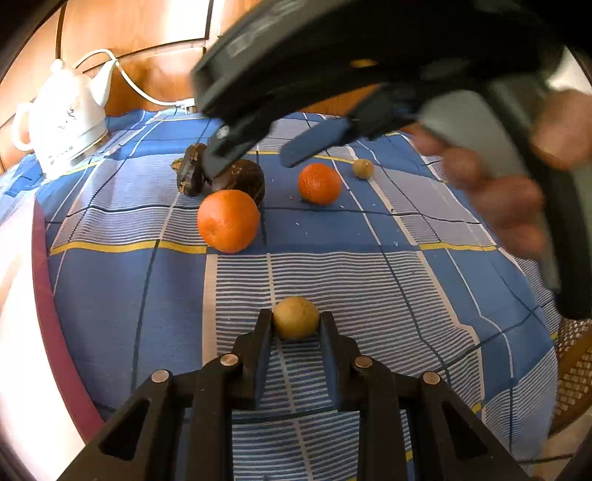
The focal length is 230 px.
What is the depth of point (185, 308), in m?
0.116
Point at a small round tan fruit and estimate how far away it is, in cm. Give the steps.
Location: (295, 314)
Edges: (273, 318), (319, 318)
Size in pixels = 319 - 273 = 46 px
Physical size ≈ 2.3 cm
Distance from the camera = focal length * physical size / size in pixels = 230 * 2.3 / 46 = 11.5 cm
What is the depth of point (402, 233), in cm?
19.7
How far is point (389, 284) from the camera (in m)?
0.154
